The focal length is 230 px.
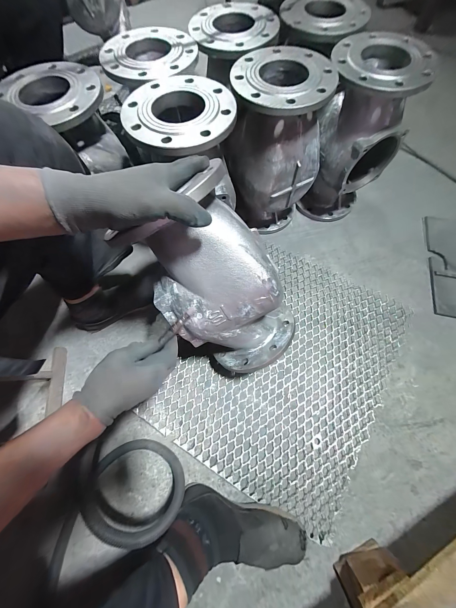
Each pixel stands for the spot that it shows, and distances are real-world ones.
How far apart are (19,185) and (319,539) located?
76.7 cm

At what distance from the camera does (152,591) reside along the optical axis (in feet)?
1.034

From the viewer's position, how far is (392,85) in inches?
17.54

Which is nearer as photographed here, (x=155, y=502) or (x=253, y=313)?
(x=253, y=313)

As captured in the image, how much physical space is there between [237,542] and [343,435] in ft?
1.033

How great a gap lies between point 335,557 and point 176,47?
1151 millimetres

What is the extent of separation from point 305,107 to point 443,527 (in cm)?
88.7

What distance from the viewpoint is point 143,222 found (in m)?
0.269

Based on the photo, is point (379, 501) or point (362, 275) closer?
point (379, 501)

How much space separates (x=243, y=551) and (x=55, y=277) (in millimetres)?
620

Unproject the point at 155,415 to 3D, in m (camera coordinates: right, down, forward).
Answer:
(-0.181, 0.277, 0.567)

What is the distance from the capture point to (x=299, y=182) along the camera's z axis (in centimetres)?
59.6

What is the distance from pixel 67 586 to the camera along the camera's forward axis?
0.460 metres

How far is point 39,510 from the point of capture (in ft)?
1.614

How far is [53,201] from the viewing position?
0.756ft

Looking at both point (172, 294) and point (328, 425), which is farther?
point (328, 425)

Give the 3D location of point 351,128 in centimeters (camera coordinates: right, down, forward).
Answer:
(28.8, -41.1, 53.3)

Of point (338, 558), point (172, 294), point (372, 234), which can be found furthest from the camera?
point (372, 234)

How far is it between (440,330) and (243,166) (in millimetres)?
697

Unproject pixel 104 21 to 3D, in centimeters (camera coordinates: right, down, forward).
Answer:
(-50.4, -115.5, 93.1)

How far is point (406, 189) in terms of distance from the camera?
32.47 inches

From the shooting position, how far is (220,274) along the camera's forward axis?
0.363 meters

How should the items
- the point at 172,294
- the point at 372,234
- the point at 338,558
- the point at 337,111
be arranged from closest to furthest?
1. the point at 172,294
2. the point at 338,558
3. the point at 337,111
4. the point at 372,234
